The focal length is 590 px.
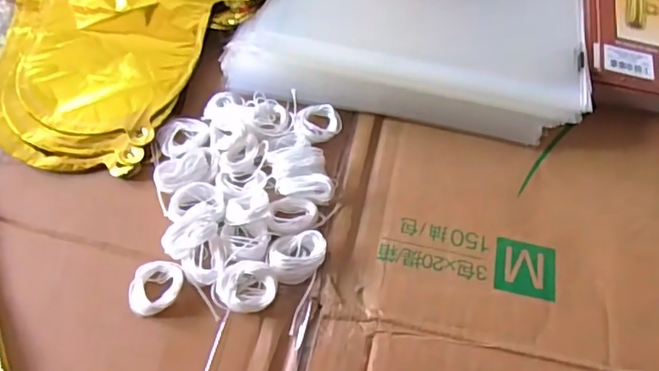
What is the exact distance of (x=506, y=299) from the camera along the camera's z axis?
31.9 cm

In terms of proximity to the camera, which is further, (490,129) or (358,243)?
(490,129)

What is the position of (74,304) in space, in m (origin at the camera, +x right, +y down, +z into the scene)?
(-0.134, 0.063, 0.313)

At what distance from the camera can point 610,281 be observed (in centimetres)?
32.5

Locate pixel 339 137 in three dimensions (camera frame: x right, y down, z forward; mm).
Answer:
(6, -31, 382)

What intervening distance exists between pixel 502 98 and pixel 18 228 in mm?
297

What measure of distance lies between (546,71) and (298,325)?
0.724ft

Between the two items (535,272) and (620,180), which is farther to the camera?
(620,180)

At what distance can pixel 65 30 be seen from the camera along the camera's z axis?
41.5 cm

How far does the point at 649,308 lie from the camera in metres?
0.32

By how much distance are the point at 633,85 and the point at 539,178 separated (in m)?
0.09

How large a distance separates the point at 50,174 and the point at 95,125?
40 mm

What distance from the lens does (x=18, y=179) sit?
35.6cm

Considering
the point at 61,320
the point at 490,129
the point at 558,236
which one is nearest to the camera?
the point at 61,320

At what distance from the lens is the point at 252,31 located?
39.0 centimetres

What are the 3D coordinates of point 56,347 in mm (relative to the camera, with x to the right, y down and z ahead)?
(-138, 82, 299)

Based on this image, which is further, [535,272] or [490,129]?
[490,129]

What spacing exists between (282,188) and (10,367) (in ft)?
0.54

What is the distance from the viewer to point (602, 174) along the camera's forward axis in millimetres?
370

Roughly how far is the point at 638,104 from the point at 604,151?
0.04m

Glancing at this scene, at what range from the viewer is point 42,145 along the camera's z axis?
36.1cm

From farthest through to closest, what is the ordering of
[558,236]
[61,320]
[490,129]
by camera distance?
[490,129]
[558,236]
[61,320]

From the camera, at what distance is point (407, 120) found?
1.271 ft
